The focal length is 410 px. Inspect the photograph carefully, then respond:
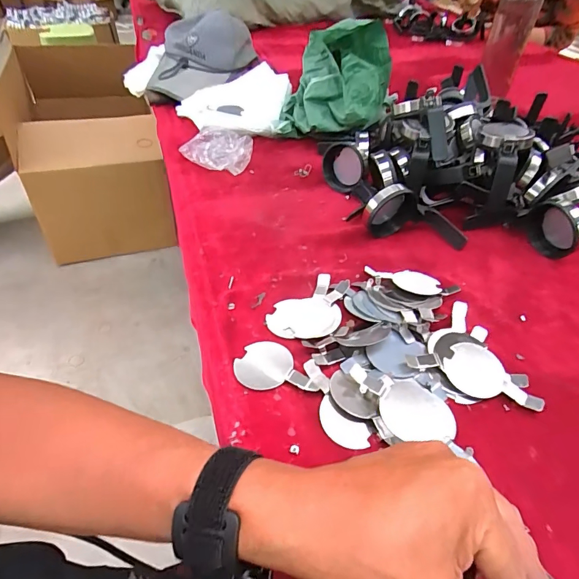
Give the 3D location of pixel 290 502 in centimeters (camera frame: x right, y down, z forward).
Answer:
(0.0, 10.1, 19.6)

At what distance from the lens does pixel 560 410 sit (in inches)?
13.99

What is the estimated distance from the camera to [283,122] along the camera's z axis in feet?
2.301

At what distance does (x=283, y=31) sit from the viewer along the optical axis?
4.178 ft

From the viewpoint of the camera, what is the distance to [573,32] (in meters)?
1.574

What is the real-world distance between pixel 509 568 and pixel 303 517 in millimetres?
101

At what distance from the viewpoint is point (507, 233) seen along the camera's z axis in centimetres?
53.6

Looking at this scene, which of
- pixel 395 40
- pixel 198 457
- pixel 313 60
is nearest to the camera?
pixel 198 457

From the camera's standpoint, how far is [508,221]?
0.547m

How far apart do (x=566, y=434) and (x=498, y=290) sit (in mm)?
171

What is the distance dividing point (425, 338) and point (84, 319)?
1.192 m

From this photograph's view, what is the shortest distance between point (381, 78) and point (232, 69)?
0.294 m

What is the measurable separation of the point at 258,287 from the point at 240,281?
0.023 m

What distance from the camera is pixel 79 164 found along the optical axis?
4.298ft

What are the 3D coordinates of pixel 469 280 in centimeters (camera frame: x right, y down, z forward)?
(20.7, -1.0, 47.3)

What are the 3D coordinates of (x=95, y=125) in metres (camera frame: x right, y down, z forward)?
(-0.621, -0.525, 1.316)

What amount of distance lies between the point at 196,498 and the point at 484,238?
47.5 centimetres

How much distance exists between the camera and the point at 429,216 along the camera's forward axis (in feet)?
1.765

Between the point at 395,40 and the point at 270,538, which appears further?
the point at 395,40

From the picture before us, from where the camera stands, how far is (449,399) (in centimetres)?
36.1

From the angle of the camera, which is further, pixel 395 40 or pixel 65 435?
pixel 395 40

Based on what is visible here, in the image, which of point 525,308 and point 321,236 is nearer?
point 525,308

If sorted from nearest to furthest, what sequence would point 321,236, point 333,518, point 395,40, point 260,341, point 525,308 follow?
point 333,518
point 260,341
point 525,308
point 321,236
point 395,40
